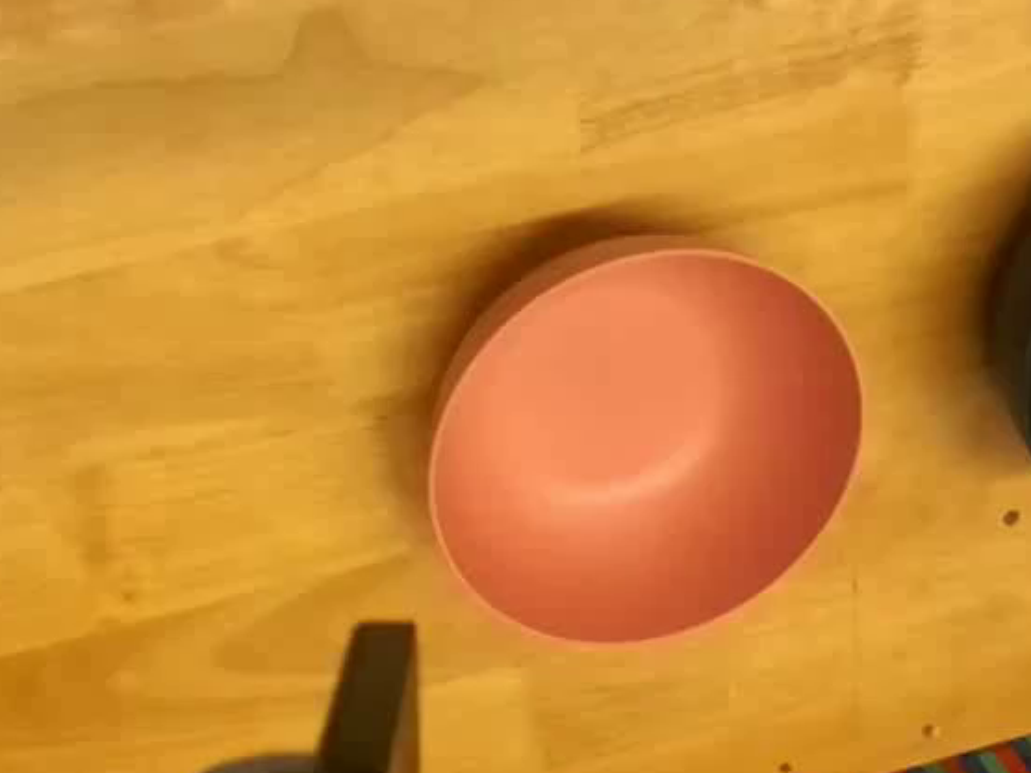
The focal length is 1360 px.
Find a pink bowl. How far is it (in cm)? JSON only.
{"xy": [648, 401], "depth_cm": 57.2}
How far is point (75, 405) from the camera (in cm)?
51.6
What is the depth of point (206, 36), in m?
0.457
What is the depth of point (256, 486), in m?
0.554
